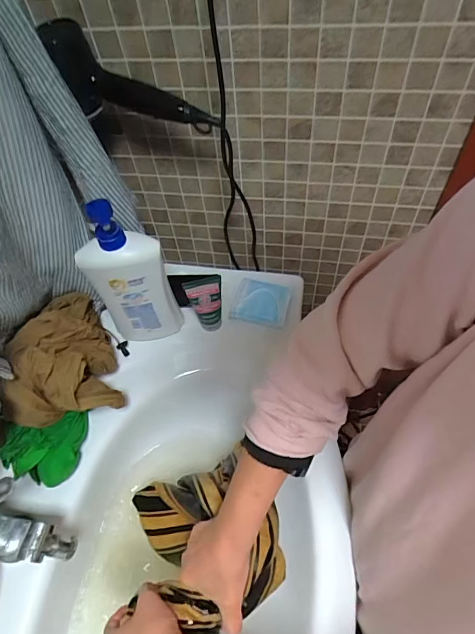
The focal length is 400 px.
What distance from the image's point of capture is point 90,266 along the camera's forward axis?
53.8 cm

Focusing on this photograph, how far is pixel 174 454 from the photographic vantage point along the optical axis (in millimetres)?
707

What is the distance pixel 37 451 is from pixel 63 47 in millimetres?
545

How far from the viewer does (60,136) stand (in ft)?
1.616

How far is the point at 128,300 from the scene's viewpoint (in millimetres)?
599

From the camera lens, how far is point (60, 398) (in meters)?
0.517

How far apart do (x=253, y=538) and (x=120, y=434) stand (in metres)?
0.338

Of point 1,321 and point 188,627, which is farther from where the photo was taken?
point 1,321

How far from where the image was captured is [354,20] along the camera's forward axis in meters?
0.529

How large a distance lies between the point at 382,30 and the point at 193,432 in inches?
26.49

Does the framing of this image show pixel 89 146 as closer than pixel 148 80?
Yes

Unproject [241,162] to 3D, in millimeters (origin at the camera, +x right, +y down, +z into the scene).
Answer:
(7, -281, 725)

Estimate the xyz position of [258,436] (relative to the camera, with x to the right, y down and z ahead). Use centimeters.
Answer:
(2.1, 11.7, 39.0)

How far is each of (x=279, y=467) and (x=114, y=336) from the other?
41.1 centimetres

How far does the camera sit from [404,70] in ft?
1.870

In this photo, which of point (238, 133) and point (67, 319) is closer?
point (67, 319)

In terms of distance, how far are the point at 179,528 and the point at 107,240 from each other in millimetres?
431

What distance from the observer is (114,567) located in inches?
24.59

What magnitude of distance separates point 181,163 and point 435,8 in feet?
1.470

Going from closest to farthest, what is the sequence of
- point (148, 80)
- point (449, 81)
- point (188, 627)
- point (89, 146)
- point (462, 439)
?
point (462, 439)
point (188, 627)
point (89, 146)
point (449, 81)
point (148, 80)

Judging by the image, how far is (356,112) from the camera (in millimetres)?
631

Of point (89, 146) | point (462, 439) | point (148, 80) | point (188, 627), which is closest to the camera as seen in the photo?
point (462, 439)

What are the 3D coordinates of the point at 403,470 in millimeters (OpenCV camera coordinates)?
(145, 135, 349)
